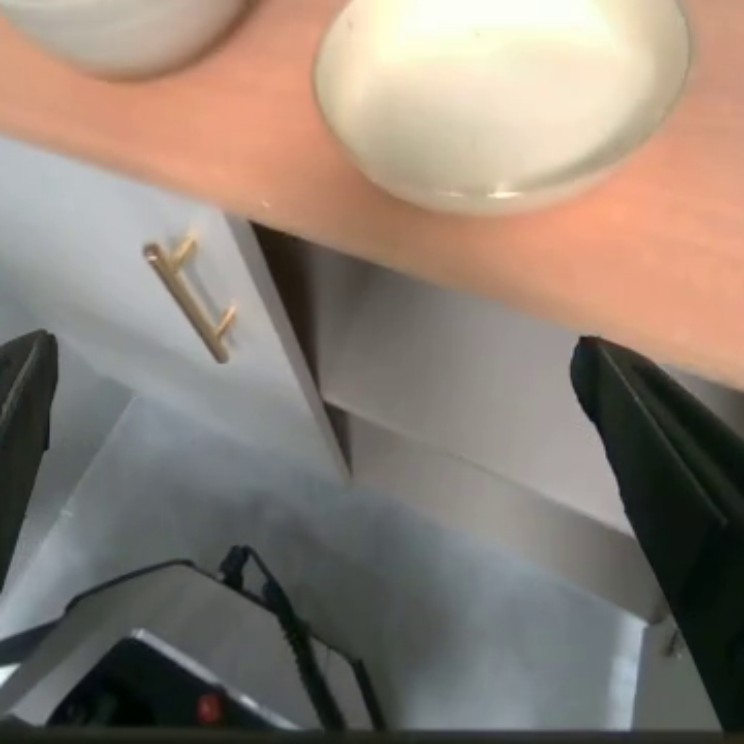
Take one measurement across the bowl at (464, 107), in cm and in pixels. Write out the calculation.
Real size ≈ 13.7 cm
Opposite edges: (319, 107), (670, 107)
Apparent size = 670 - 319 = 351 px
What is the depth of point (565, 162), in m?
0.281
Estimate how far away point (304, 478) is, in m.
1.046
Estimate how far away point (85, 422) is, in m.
1.083
